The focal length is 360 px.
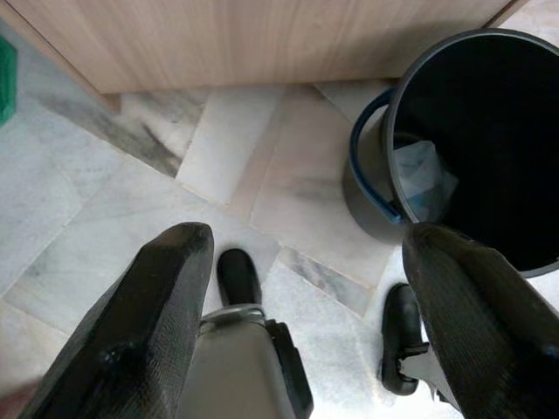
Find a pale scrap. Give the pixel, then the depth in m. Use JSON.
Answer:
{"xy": [424, 179], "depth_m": 0.669}

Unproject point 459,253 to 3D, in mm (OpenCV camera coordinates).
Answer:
(37, 9, 75)

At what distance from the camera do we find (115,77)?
519 millimetres

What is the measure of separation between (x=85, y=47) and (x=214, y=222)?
0.336 meters

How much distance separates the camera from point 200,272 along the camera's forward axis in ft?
0.289

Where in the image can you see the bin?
(489, 148)

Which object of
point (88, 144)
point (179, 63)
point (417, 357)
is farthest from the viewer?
point (88, 144)

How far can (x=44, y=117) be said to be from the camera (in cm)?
64.3

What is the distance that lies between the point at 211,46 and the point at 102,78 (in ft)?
0.604

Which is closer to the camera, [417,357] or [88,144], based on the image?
[417,357]

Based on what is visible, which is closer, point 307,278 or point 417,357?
point 417,357

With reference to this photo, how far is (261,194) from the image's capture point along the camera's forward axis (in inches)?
26.34

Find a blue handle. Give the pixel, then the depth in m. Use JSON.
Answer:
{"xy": [355, 158], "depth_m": 0.465}

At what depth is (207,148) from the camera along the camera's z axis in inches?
26.27

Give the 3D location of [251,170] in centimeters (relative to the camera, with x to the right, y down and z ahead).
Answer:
(-5.9, -7.2, 67.2)

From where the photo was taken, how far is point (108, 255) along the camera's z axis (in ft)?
2.079

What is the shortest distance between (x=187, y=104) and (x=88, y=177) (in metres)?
0.223

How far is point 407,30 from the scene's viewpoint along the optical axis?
46.3 centimetres

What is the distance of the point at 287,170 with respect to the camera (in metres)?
0.679
